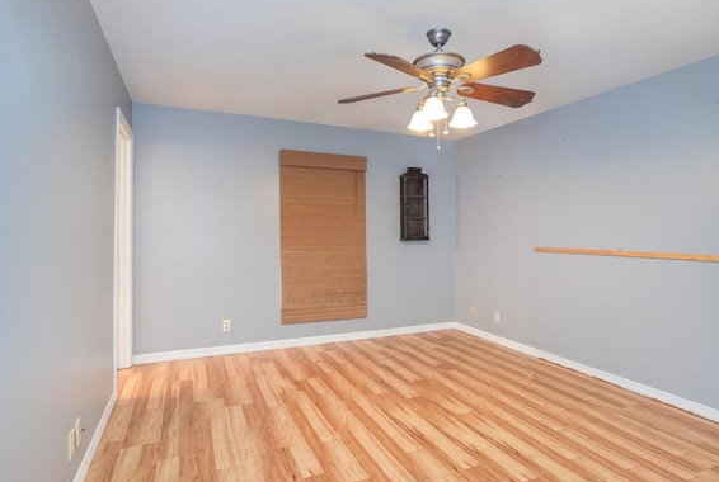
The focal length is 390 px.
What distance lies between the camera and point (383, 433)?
2.48m

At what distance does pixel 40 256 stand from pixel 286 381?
2241 mm

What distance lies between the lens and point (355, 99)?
241cm

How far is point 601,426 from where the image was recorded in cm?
250

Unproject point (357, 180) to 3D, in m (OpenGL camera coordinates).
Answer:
(-0.02, 0.71, -4.64)

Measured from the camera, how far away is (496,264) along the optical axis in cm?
448

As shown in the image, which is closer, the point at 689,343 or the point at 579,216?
the point at 689,343

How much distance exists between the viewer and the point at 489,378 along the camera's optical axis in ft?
11.0

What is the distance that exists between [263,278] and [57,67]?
9.23 feet

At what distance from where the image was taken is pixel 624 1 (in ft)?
6.53

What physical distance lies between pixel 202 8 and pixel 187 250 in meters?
2.43

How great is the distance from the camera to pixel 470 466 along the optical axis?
212 cm

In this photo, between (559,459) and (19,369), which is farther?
(559,459)

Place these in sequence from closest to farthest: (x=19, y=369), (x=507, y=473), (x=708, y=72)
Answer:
(x=19, y=369) → (x=507, y=473) → (x=708, y=72)

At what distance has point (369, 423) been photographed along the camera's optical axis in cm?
262

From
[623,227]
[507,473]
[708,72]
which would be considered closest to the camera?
[507,473]

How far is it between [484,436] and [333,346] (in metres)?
2.23

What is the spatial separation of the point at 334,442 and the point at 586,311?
8.18ft

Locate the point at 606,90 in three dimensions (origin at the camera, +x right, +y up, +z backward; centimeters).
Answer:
(209, 127, -322)

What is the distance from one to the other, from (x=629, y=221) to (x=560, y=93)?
122 centimetres

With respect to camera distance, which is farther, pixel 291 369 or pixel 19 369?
pixel 291 369

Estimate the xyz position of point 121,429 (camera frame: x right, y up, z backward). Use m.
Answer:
(-1.50, -1.19, -2.58)

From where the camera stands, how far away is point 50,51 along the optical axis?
1.59 metres
